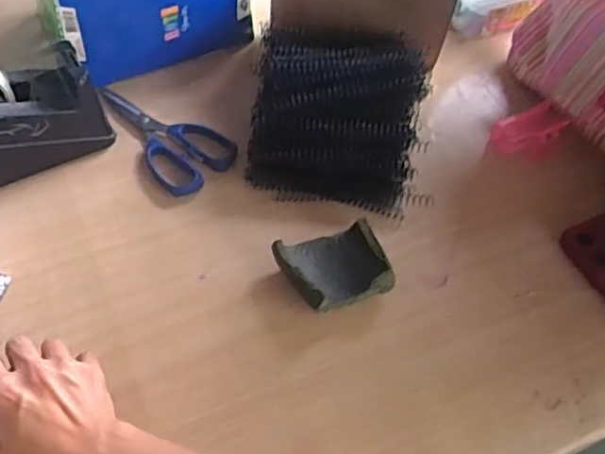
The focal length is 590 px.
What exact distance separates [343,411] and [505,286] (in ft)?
0.643

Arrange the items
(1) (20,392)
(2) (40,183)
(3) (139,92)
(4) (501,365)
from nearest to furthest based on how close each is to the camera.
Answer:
(1) (20,392), (4) (501,365), (2) (40,183), (3) (139,92)

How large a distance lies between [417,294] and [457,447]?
13.9 centimetres

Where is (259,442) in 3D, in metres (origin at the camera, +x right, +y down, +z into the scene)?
(-0.035, 0.173, 0.459)

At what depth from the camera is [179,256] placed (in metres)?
0.556

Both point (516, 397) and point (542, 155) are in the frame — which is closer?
point (516, 397)

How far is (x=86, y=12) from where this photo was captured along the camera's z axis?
598 millimetres

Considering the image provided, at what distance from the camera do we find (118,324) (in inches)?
19.89

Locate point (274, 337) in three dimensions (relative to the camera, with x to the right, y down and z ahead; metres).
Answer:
(-0.025, 0.098, 0.508)

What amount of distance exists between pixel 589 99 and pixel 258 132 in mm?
345

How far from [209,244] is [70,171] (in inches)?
6.72

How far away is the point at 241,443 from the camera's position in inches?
18.02

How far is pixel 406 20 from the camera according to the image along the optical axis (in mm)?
673

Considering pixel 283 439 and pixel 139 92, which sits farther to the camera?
pixel 139 92

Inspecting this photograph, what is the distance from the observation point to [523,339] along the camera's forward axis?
52.8 centimetres

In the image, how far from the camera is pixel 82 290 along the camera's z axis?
0.528 meters

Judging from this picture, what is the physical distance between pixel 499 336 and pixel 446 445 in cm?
11.1

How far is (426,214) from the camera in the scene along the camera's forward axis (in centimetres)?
59.2

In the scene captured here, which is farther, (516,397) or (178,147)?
(178,147)

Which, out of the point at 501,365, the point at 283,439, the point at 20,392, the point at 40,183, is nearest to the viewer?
the point at 20,392

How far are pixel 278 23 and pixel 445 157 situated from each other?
10.03 inches

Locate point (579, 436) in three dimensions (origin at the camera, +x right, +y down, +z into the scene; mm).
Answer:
(232, 177, 490)

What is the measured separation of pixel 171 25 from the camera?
636mm
